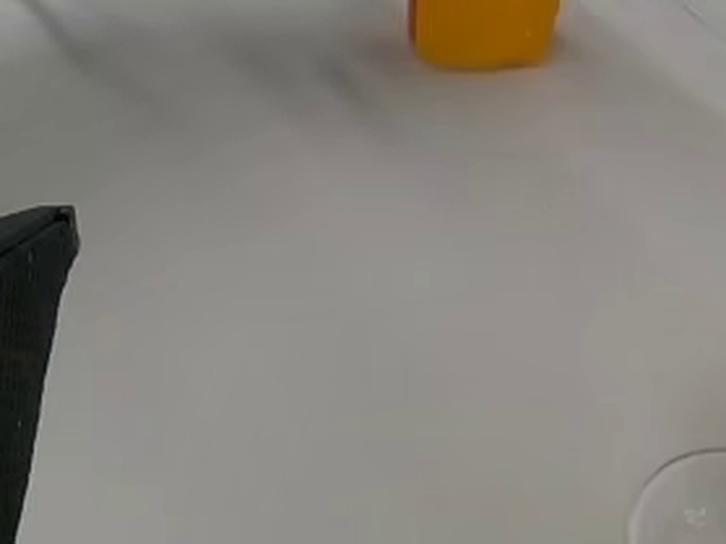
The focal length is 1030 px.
Can you tell how far the surface at x=217, y=79 is from the camera?
15 inches.
Depth order question: does the surface at x=22, y=337 come after the surface at x=461, y=501 going away from the camera? Return a boolean.
False
What's the length of the vector from the surface at x=461, y=501 to the surface at x=22, y=337?
8 inches.
